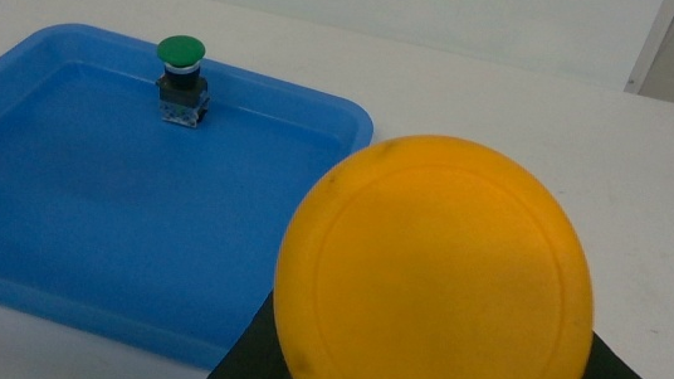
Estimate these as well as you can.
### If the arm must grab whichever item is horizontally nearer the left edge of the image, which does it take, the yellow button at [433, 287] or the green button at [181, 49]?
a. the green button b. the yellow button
a.

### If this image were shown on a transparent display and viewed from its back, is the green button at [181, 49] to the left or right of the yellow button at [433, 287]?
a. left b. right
b.

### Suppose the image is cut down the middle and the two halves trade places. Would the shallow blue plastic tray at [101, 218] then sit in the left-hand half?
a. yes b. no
b.

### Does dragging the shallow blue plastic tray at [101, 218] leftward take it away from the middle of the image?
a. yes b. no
a.

